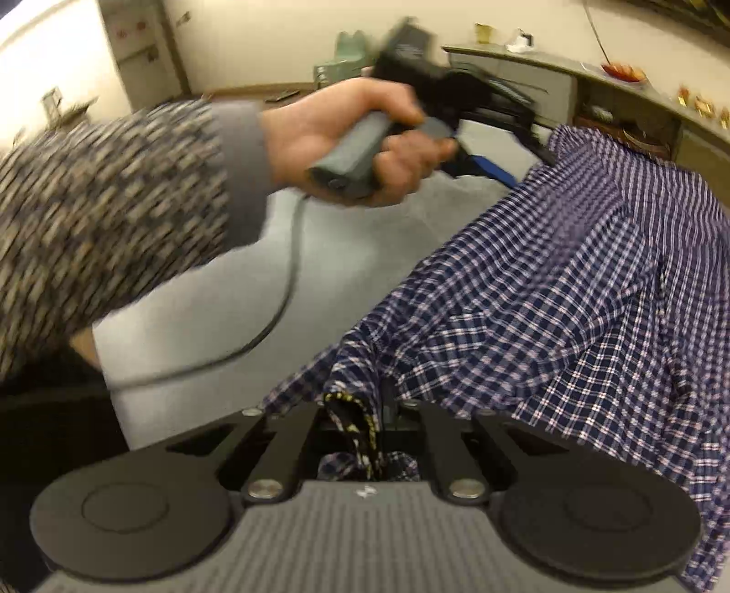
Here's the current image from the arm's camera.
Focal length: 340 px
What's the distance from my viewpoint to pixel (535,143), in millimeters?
Looks like 291 millimeters.
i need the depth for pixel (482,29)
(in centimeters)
The depth is 132.6 centimeters.
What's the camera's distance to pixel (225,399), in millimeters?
I'd say 246 millimeters.
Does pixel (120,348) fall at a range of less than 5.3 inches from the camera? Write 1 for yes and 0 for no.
0
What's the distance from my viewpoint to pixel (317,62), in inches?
It's about 89.6 inches away.
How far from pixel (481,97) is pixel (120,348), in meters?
The distance is about 0.438 meters.
